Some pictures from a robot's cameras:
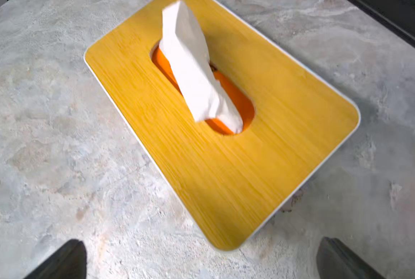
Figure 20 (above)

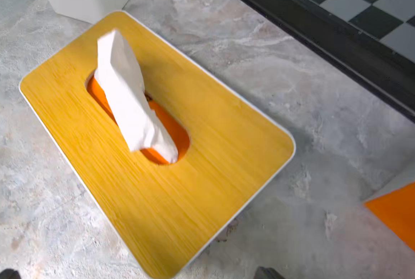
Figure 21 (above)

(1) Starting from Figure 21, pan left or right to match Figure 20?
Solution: left
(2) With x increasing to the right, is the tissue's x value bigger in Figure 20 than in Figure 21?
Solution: yes
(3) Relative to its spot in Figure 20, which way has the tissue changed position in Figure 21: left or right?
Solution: left
